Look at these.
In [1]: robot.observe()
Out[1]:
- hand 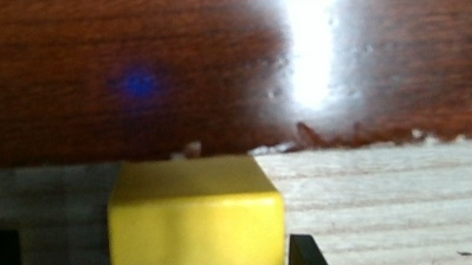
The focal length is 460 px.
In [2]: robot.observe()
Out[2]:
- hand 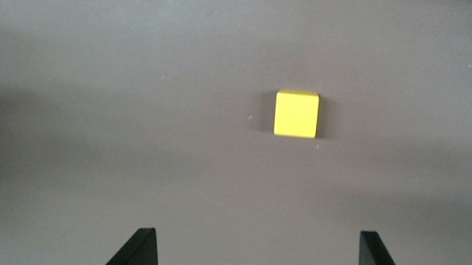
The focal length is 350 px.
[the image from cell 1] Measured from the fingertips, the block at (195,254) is 36 millimeters away.
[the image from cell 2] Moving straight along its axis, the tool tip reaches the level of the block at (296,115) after 252 millimeters.
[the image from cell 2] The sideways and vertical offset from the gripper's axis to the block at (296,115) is 28 millimeters to the right and 29 millimeters up.
